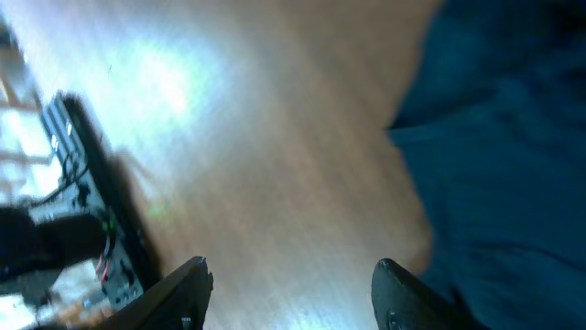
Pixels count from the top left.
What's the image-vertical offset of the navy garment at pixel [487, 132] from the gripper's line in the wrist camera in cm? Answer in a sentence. For the arm to point straight at the navy garment, its up/down shift in the gripper's own frame is 1.9 cm up.
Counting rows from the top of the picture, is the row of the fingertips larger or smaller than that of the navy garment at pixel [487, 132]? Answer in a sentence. The row number is larger for the fingertips.
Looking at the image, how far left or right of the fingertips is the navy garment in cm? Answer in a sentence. Compared with the fingertips, the navy garment sits off to the side by 10.9 cm right.
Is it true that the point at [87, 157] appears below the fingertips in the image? No.
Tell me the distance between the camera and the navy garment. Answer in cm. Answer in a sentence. The navy garment lies at roughly 16.4 cm from the camera.
